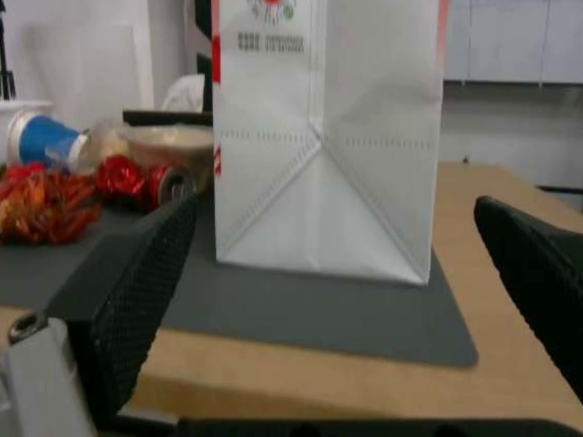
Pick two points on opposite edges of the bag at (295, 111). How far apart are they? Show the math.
Actual span ≈ 18.9 cm
Edges: (213, 111), (441, 111)
Span in pixels = 441 - 213 = 228 px
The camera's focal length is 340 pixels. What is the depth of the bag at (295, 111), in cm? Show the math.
Distance from the camera = focal length · actual span / span in pixels = 340 · 18.9 / 228 = 28.2 cm
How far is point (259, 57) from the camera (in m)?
0.286
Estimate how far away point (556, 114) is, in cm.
263.7
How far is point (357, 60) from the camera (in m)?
0.270
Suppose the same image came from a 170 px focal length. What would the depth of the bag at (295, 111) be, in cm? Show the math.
Distance from the camera = focal length · actual span / span in pixels = 170 · 18.9 / 228 = 14.1 cm
